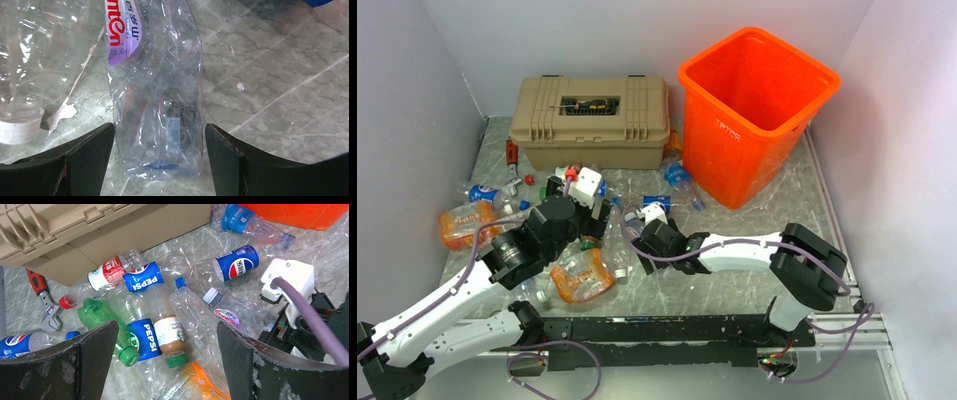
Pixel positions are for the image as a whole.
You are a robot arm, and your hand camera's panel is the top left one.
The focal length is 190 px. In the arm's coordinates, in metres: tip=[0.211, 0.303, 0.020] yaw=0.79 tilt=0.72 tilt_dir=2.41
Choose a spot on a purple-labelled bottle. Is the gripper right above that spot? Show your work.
Purple-labelled bottle: at (158, 109)
Where the gripper would land: (160, 125)
Gap right in the picture ≈ -0.002 m
Gap up in the picture ≈ 0.013 m
Picture right, in the arm's axes = (cos(yaw), sin(yaw)) = (cos(0.79), sin(0.79)) = (0.704, 0.710)
Picture up, in the arm's axes = (-sin(yaw), cos(yaw)) = (-0.710, 0.704)
Move = gap right × picture right + gap up × picture up = -0.002 × (0.704, 0.710) + 0.013 × (-0.710, 0.704) = (-0.011, 0.008) m
Goal = tip + move = (0.211, 0.303) + (-0.011, 0.008) = (0.200, 0.311) m
Distance to move = √((-0.011)² + 0.008²) = 0.014 m
Lined up (within 0.02 m)? 0.014 < 0.02, so yes
